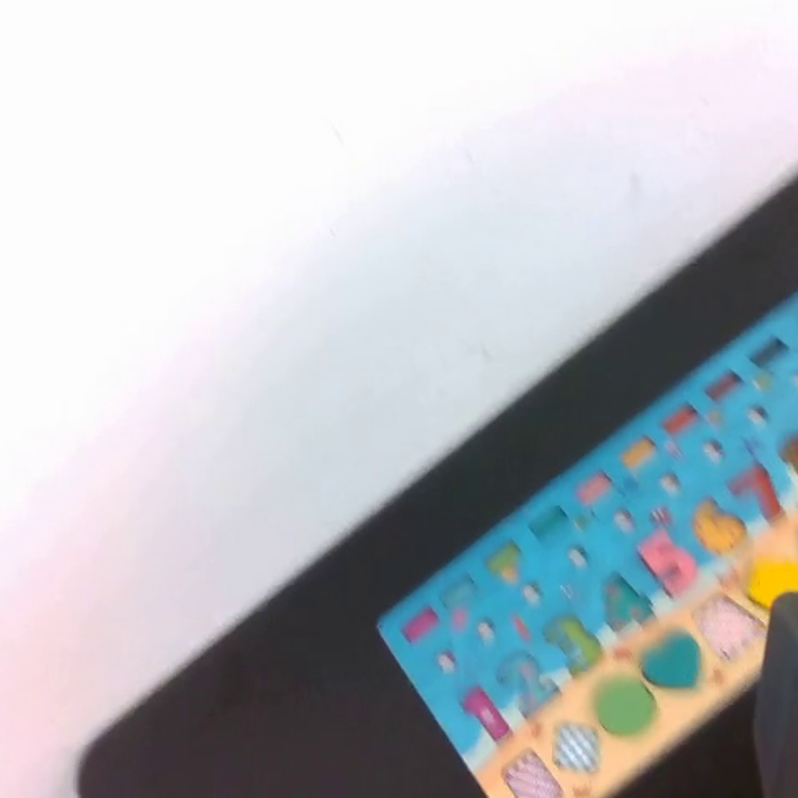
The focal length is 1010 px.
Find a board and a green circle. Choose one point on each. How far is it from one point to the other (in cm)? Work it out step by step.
Board: at (596, 627), depth ≈ 65.9 cm
Green circle: at (625, 705), depth ≈ 62.6 cm
Difference in the image plane ≈ 4.3 cm
Depth difference = 65.9 - 62.6 = 3.3 cm
Straight-line distance = √(difference in the image plane² + depth difference²) = √(4.3² + 3.3²) = 5.4 cm
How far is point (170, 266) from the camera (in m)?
0.528
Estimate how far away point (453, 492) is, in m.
0.753
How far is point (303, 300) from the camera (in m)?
0.596
